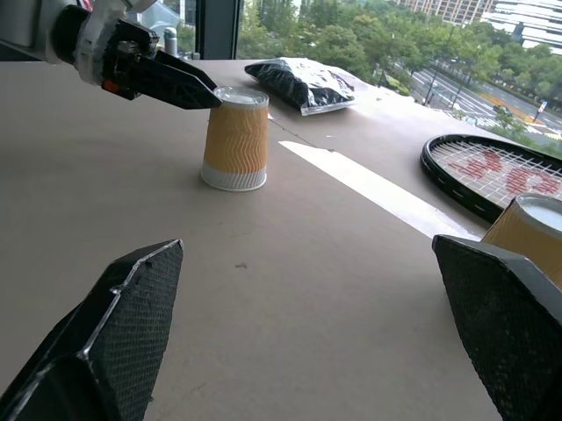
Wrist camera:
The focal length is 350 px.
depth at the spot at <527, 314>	6.4 cm
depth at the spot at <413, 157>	45.4 cm
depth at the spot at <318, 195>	34.6 cm
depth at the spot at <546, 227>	19.8 cm
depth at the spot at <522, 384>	6.5 cm
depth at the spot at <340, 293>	24.5 cm
